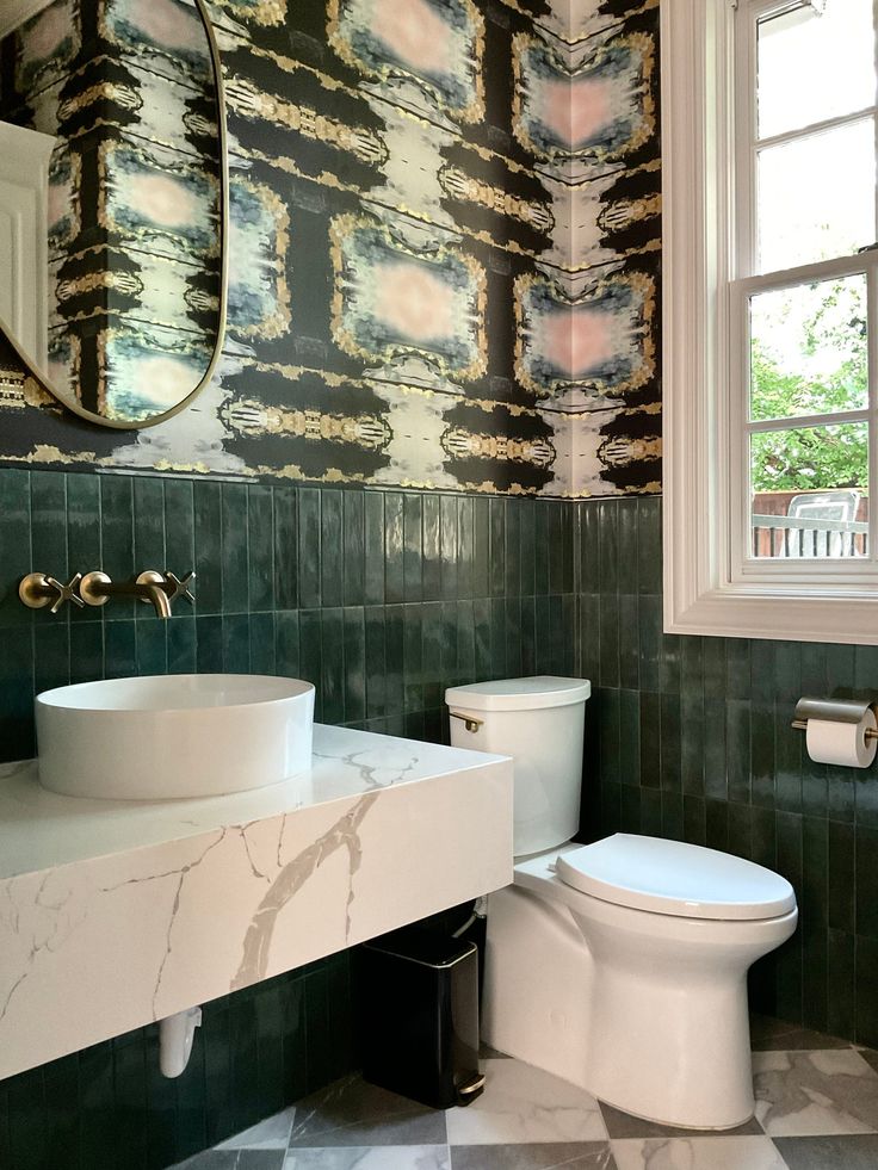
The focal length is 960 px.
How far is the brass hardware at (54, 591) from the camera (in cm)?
151.5
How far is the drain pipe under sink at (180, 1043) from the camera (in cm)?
132.8
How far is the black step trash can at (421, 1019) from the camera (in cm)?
193.3
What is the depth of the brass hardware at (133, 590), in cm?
156.1
